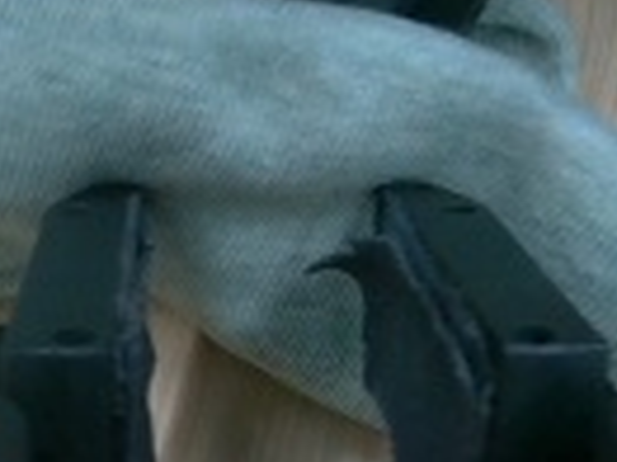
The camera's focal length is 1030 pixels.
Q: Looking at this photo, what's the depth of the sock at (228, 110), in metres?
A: Around 0.088 metres
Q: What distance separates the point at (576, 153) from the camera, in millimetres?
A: Around 91 millimetres
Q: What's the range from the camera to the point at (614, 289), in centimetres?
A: Around 9.3 centimetres
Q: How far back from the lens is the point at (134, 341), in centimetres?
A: Around 8.0 centimetres
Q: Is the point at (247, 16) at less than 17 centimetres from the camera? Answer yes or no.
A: Yes
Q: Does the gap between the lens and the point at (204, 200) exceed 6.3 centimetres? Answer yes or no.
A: Yes
